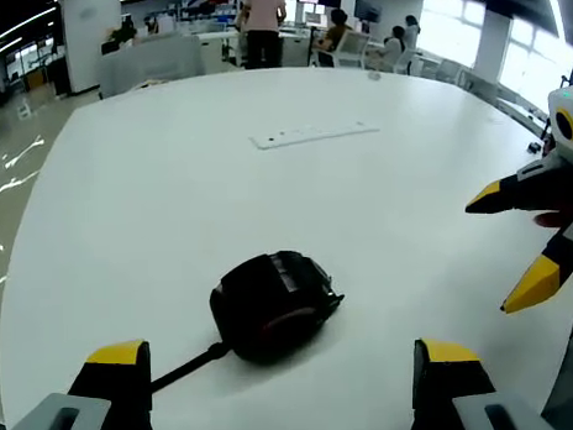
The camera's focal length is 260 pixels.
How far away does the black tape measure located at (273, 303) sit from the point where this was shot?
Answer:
15.4 centimetres
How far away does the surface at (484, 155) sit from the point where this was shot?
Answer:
55.7 centimetres
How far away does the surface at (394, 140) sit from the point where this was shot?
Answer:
51.9 centimetres
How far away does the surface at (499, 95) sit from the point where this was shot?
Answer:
328.7 centimetres
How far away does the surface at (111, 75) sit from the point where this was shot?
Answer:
68.7 centimetres
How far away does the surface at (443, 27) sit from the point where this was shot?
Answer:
385.1 centimetres
